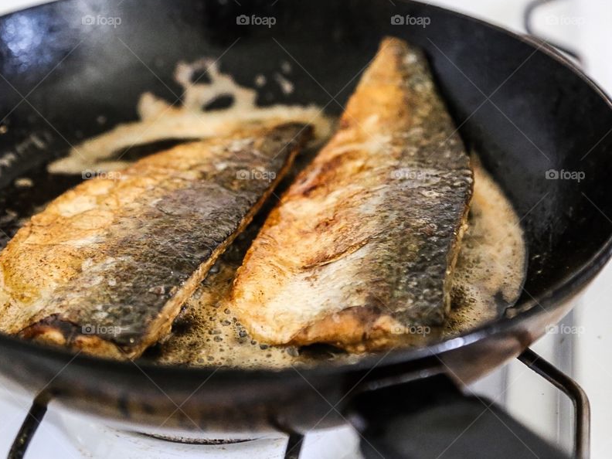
The direct distance between the spot at 98,96 and the fried fish fillet at 134,242 works out to 0.127 m.
By my estimate, the fried fish fillet at 134,242 is 0.370 m from the camera.
The spot at 199,335 lies at roughly 0.360 m from the camera.
As the crow flies, the spot at 488,150 to the spot at 199,335 is 0.154 m.
Along the camera's viewing axis, the spot at 488,150 is 0.429 m out.
